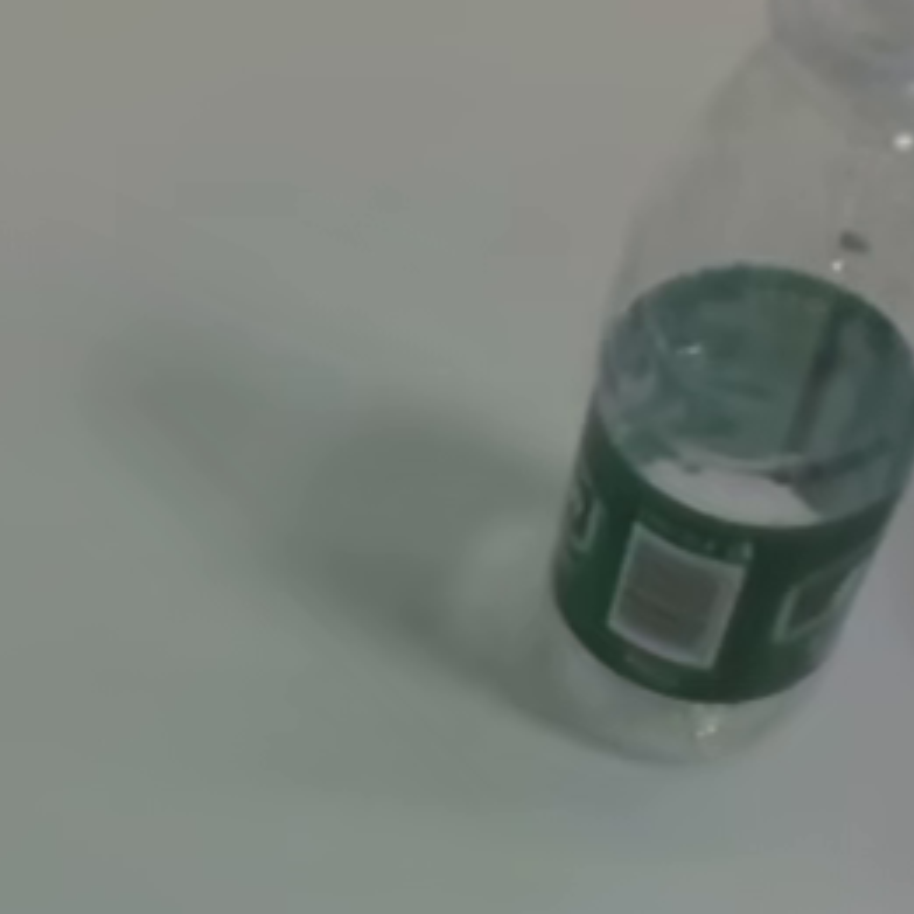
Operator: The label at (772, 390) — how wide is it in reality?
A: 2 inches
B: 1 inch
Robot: A
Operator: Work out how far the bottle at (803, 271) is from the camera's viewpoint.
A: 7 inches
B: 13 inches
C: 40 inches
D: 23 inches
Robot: B
